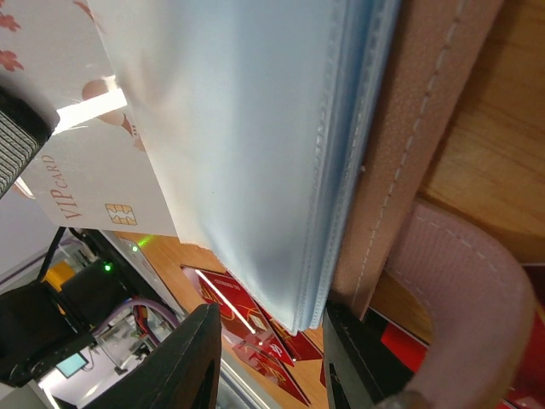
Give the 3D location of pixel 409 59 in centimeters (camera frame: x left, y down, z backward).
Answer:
(-1.8, -1.9, -4.3)

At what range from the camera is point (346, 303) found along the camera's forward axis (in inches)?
3.43

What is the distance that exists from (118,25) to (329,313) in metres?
0.081

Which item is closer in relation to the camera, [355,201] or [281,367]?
[355,201]

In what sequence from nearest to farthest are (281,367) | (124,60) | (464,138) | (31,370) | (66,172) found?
(464,138) < (124,60) < (66,172) < (281,367) < (31,370)

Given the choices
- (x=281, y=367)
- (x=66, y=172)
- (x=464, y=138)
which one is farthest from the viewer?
(x=281, y=367)

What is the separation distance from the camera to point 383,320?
0.086 metres

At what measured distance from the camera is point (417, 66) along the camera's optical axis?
1.70 inches

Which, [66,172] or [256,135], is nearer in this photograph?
[256,135]

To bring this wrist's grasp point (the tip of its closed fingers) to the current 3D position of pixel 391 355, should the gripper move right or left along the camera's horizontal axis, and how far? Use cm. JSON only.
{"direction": "right", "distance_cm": 2.2}

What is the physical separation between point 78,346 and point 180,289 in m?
0.187

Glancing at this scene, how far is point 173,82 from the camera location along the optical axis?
0.228 feet

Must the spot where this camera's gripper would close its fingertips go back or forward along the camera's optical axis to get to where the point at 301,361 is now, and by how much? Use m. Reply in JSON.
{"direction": "forward", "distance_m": 0.061}

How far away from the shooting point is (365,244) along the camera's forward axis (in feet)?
0.224

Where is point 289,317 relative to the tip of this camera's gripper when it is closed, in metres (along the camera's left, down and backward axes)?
(-0.005, 0.001, -0.004)

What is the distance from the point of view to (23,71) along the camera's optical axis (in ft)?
0.257

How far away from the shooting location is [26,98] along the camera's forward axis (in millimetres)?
84

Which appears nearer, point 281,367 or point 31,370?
point 281,367

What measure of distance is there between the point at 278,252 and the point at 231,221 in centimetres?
1.7

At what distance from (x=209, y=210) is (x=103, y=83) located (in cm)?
4.1

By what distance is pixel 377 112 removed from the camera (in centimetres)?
5.0

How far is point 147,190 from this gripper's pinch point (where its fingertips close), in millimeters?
53

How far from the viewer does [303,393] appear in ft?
0.617

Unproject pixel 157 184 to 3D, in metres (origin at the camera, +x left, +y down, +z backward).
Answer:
(0.034, -0.005, -0.100)

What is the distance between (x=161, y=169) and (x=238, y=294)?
86mm

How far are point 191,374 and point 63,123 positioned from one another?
69mm

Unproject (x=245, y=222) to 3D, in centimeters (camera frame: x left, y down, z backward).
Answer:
(0.6, 0.5, -8.7)
